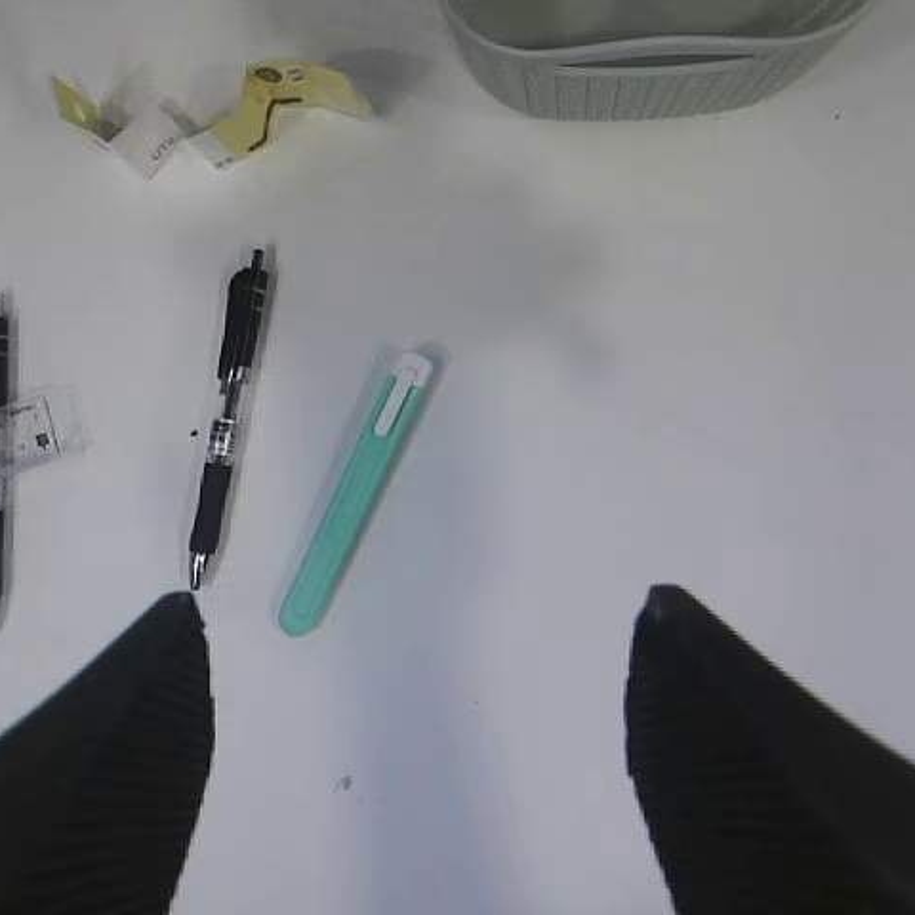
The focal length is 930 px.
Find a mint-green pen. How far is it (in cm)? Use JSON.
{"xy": [399, 405], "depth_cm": 38.2}
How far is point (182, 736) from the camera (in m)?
0.106
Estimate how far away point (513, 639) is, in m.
0.382
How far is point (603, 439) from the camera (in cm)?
38.3
